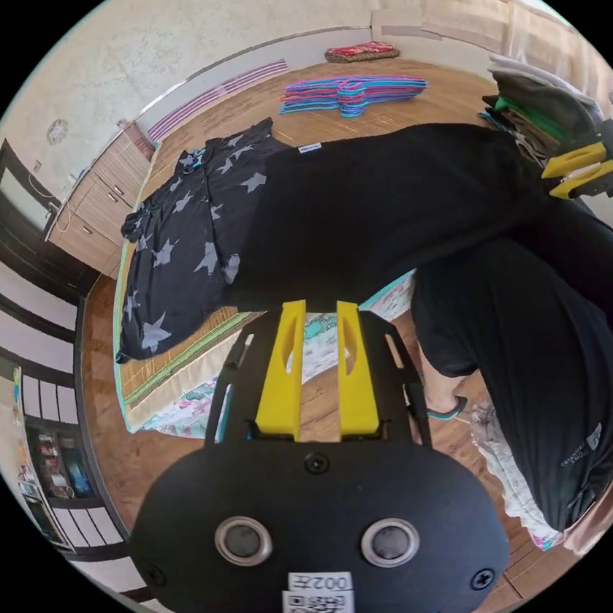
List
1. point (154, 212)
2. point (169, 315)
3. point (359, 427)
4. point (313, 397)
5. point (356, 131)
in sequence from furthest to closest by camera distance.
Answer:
1. point (313, 397)
2. point (154, 212)
3. point (356, 131)
4. point (169, 315)
5. point (359, 427)

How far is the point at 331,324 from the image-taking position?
0.917ft

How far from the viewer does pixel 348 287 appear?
0.24 m

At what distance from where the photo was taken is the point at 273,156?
39.8 cm

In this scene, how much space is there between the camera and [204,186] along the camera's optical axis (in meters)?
0.47

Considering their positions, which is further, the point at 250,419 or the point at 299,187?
the point at 299,187

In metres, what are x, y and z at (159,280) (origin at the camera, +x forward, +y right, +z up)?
(0.391, -0.324, 0.053)

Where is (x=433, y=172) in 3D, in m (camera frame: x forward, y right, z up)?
(0.245, 0.197, 0.214)

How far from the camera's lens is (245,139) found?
519 millimetres

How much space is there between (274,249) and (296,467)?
295mm

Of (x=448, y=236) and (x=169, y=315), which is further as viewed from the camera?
(x=169, y=315)

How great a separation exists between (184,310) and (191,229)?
20.7 cm

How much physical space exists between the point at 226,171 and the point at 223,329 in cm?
45.4

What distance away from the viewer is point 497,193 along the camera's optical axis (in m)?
0.19

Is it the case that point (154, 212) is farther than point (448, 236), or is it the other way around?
point (154, 212)

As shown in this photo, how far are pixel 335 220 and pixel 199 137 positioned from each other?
44.80 inches

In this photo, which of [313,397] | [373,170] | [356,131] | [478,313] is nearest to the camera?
[478,313]

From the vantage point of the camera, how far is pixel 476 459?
51.7cm

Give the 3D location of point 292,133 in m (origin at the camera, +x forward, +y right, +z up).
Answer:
(0.478, -0.053, 0.503)

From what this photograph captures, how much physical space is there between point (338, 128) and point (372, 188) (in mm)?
328

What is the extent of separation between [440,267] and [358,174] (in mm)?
203

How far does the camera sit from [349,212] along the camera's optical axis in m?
0.28

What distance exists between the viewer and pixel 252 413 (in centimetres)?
6.6
